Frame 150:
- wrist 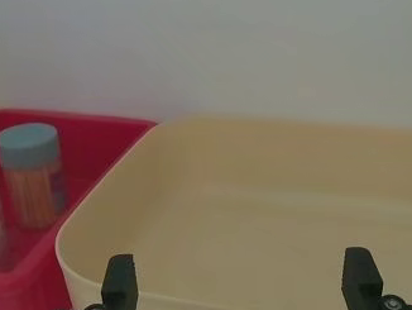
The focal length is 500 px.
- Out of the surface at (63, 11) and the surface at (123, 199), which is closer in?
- The surface at (123, 199).
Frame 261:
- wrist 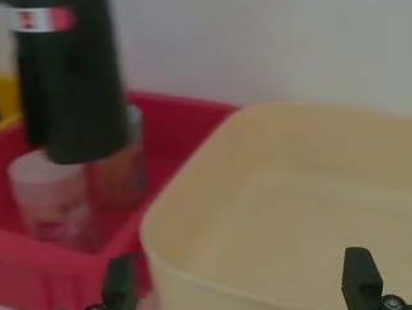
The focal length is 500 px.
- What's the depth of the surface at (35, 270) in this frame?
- ~30.8 centimeters.
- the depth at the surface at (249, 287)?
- ~35.9 centimeters.
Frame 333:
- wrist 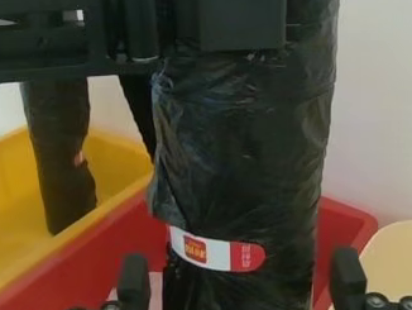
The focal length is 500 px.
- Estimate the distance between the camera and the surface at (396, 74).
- ~35.7 centimeters.
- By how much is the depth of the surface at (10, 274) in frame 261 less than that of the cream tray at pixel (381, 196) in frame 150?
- 12.0 centimeters.
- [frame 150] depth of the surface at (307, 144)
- ~45.4 centimeters.
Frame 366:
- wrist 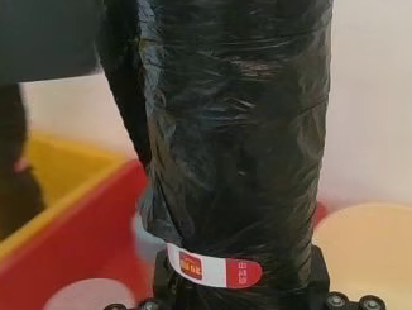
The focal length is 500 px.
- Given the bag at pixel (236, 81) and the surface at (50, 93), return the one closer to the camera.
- The bag at pixel (236, 81).
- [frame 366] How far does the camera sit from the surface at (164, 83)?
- ~11.7 centimeters.
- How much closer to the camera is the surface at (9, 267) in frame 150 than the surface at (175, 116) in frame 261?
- 13.0 centimeters.
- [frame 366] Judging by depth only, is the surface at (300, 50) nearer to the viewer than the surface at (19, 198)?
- Yes.
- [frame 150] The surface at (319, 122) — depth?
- ~45.3 centimeters.
